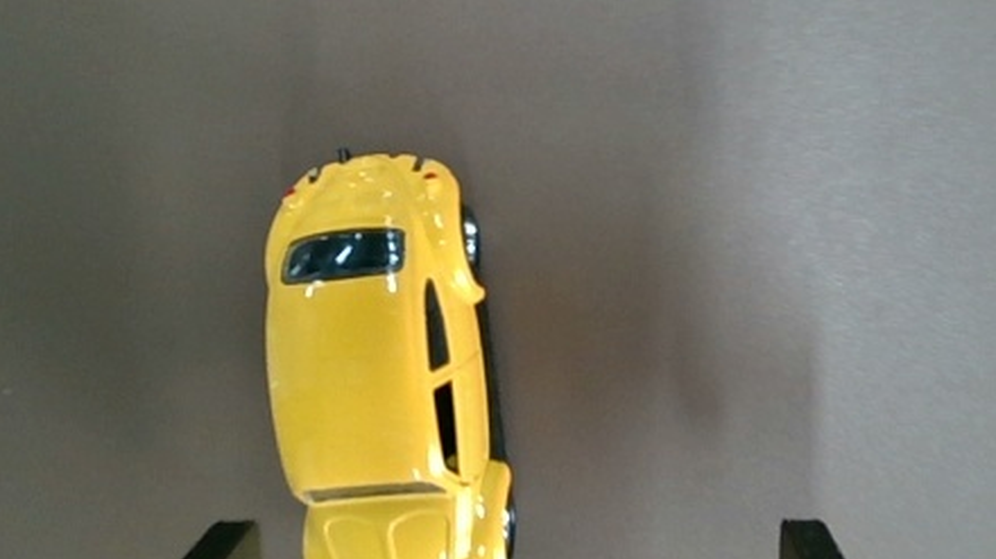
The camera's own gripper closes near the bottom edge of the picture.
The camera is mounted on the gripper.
gripper has to go left to reach the car at pixel (376,322)? (Y/N)
Y
Report the distance the car at pixel (376,322) lies ahead of the fingertips along the gripper's heading. Roughly is fine. Spell it out.
sixteen millimetres
